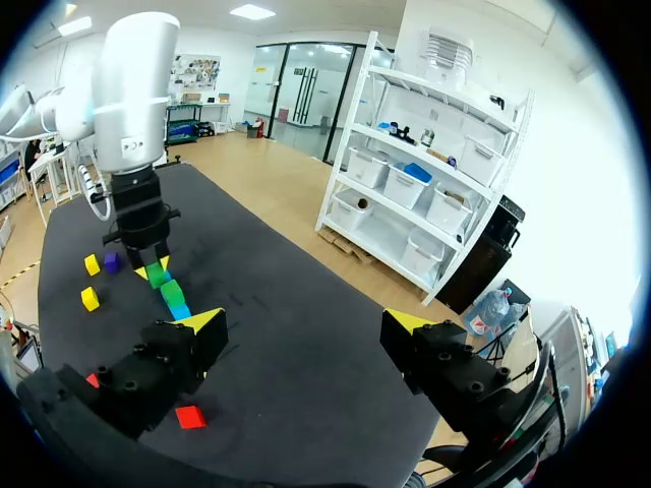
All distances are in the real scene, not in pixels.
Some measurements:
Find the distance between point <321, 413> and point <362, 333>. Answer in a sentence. That's roughly 0.18 meters.
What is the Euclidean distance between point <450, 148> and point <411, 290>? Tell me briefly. Estimated: 1.17 meters.
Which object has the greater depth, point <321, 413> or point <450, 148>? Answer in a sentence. Point <450, 148> lies farther out.
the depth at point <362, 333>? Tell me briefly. Estimated at 0.38 meters.
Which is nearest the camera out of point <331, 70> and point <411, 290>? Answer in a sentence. Point <411, 290> is nearer.
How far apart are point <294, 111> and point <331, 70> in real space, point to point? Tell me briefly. Roughly 1.04 meters.
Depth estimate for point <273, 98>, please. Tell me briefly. Around 3.54 meters.
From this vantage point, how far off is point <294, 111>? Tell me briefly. 3.43 meters, roughly.
